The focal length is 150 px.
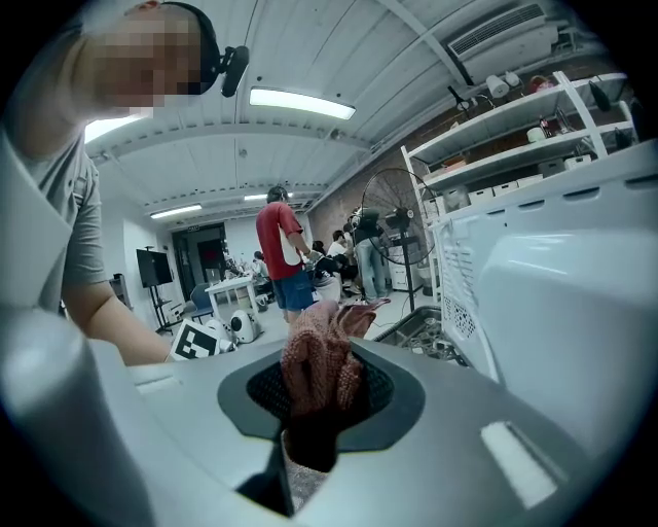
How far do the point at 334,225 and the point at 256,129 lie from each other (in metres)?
3.12

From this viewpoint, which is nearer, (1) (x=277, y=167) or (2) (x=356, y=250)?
(2) (x=356, y=250)

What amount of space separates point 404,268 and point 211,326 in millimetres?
2686

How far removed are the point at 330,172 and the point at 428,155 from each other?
264.1cm

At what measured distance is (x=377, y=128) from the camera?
2.20m

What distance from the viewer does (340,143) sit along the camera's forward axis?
2.29 m

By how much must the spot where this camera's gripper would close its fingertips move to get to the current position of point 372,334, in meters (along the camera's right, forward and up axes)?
(0.480, 1.382, -0.717)

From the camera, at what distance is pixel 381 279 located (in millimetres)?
2188

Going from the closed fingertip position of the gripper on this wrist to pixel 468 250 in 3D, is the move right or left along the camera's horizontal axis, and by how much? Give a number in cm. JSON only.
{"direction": "right", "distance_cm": 19.2}

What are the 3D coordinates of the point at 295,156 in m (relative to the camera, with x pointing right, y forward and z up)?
(-0.637, 2.750, 2.077)

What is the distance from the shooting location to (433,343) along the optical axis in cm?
29.5

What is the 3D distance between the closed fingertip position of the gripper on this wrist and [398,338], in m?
0.35

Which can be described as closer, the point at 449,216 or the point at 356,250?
the point at 449,216

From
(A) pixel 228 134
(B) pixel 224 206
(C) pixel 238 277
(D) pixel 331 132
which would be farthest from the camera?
(B) pixel 224 206

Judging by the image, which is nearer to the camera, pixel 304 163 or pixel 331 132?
pixel 331 132

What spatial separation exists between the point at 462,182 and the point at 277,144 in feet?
9.41

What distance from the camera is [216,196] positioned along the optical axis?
10.129 ft

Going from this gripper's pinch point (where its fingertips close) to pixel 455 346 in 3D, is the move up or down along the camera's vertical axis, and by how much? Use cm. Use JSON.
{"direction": "down", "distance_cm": 10.4}

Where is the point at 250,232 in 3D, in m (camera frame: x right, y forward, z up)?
(-2.566, 4.816, 0.935)

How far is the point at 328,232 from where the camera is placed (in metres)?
4.77

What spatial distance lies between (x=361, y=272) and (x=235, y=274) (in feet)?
7.98

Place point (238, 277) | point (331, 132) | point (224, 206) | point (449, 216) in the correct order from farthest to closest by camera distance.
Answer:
1. point (224, 206)
2. point (238, 277)
3. point (331, 132)
4. point (449, 216)

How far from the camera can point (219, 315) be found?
5.635ft

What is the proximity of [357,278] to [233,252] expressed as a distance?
414.0cm

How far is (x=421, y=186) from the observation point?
1564 millimetres

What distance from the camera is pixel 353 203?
140.61 inches

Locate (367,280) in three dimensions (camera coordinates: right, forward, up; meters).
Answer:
(0.560, 2.103, -0.284)
